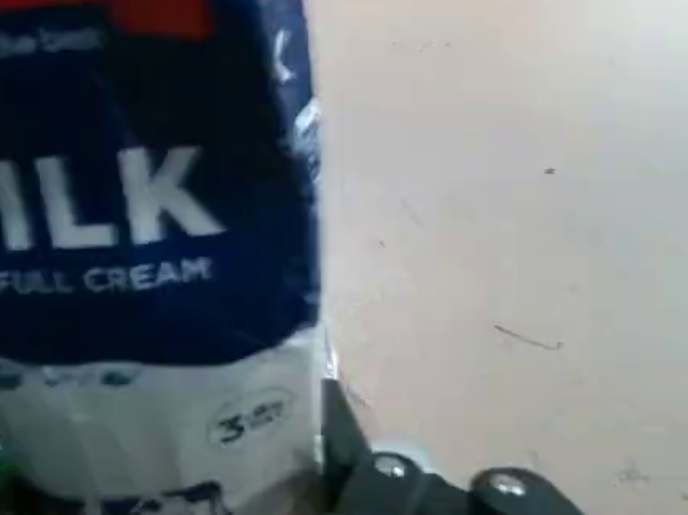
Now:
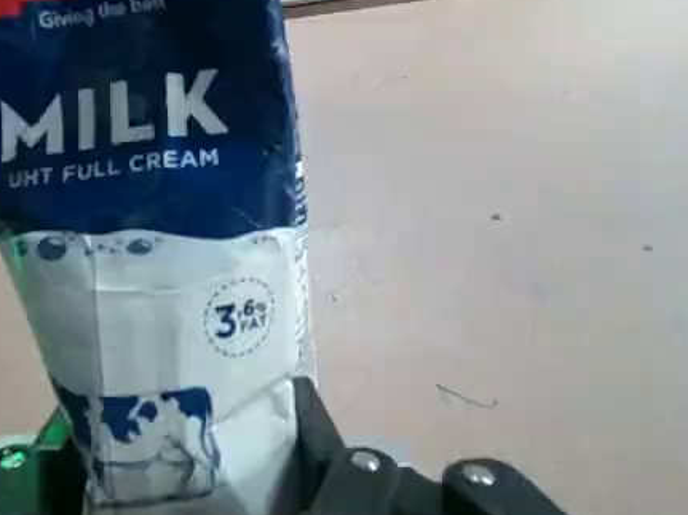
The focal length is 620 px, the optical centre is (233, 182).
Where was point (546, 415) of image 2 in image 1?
[611, 361]
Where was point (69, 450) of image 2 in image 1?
on the gripper
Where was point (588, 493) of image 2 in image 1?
[662, 439]
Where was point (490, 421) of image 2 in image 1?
[551, 366]
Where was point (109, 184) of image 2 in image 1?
moved
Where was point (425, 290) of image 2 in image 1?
[475, 240]
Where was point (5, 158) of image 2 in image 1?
moved
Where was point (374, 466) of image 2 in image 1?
on the gripper
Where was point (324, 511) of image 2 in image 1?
on the gripper
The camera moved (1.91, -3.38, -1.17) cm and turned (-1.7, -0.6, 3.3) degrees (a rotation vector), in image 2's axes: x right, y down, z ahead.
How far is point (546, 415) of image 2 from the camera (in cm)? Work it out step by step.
Match in image 1: (611, 361)
Lens distortion: small
With the camera's turn undone = (611, 361) rotated by (1.7, 0.6, -3.3) degrees = (626, 320)
Shift in y = 320 - 415 = -95 px
Pixels from centre = 320 - 182 = 138 px
Depth = (focal length · move down - pixels from centre · move ahead) / shift = (620 · (-3.38) - 138 · (-1.17)) / (-95) = (-2095.6 - (-161.46)) / (-95) = -1934.14 / (-95) = 20.4 cm
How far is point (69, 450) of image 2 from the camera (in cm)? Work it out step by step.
Match in image 1: it moves with the camera, so can't triangulate
Depth by eye ≈ 11.9 cm
